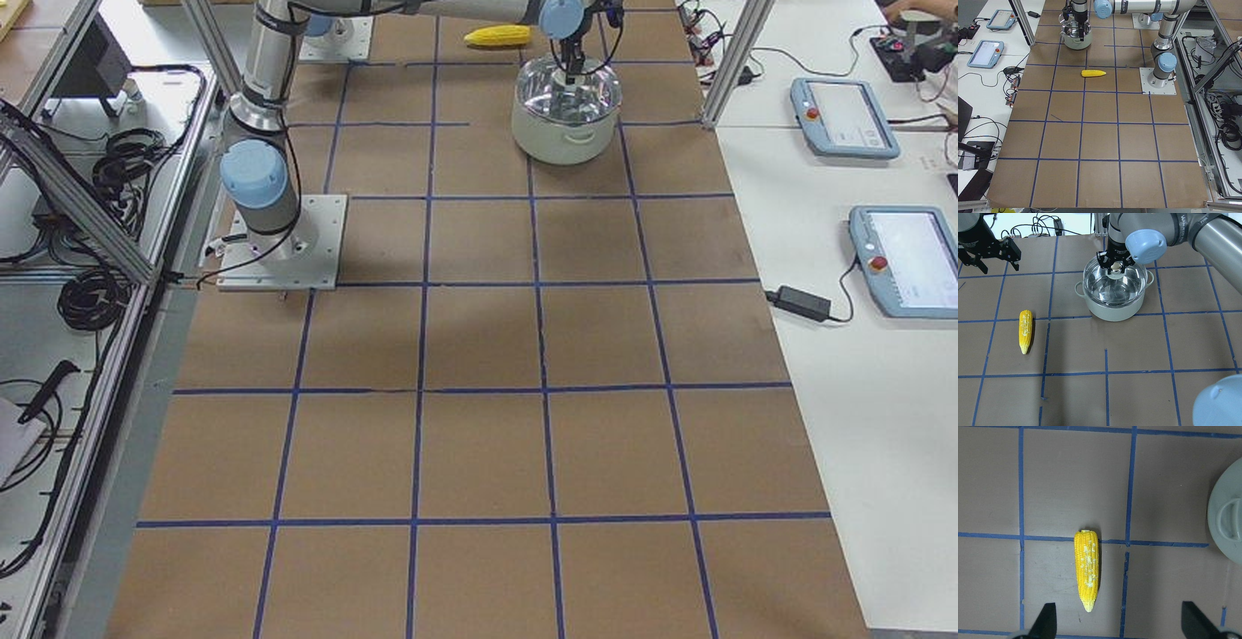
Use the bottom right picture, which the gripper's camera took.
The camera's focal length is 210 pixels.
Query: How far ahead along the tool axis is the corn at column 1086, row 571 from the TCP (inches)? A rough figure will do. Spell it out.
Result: ten inches
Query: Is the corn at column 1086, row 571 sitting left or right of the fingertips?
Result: left
